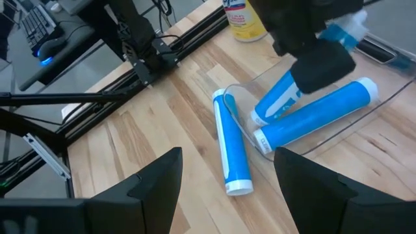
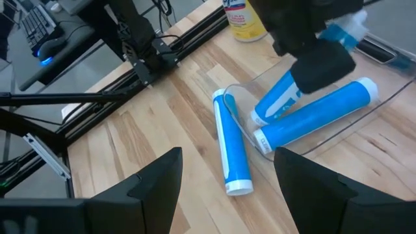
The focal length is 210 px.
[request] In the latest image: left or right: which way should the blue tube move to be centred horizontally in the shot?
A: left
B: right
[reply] A
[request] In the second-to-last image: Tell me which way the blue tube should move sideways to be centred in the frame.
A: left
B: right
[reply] A
